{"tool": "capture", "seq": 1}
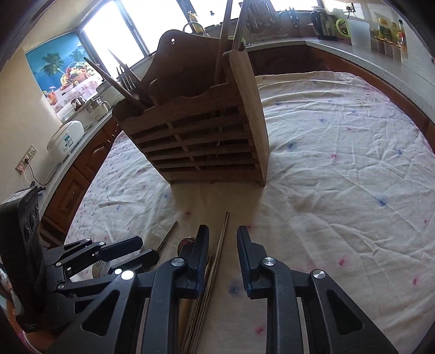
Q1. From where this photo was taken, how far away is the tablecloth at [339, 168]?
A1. 153 mm

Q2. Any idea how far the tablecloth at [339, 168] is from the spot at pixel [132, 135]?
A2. 241 mm

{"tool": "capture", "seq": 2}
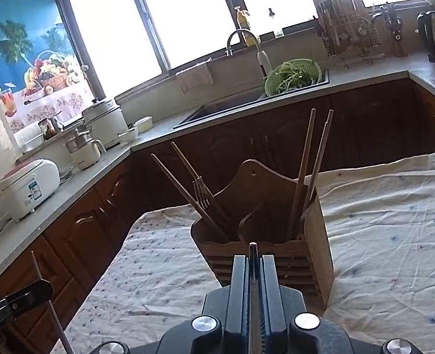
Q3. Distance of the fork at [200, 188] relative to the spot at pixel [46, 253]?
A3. 959 mm

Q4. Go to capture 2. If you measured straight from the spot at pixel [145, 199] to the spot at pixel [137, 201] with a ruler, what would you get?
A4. 75 mm

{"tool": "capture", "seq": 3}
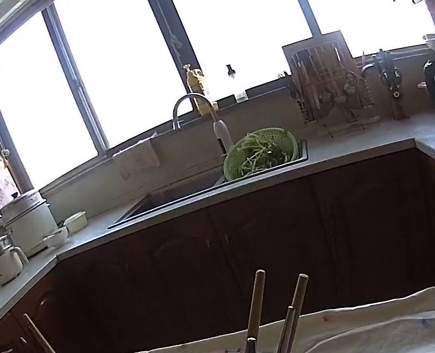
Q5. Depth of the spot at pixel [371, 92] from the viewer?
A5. 1316 mm

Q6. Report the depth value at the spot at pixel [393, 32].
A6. 1501 mm

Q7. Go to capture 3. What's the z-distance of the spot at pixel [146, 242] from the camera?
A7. 1246 mm

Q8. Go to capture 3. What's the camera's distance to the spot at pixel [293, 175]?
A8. 1070 mm

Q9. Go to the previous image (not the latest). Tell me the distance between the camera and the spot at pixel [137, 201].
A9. 1572 mm

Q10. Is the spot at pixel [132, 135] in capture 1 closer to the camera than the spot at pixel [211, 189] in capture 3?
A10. Yes

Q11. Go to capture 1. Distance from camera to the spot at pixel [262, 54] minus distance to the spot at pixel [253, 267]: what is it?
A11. 684 mm

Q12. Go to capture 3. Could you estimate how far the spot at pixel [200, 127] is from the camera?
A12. 1649 mm

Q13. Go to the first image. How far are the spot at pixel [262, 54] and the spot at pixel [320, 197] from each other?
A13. 1033 mm

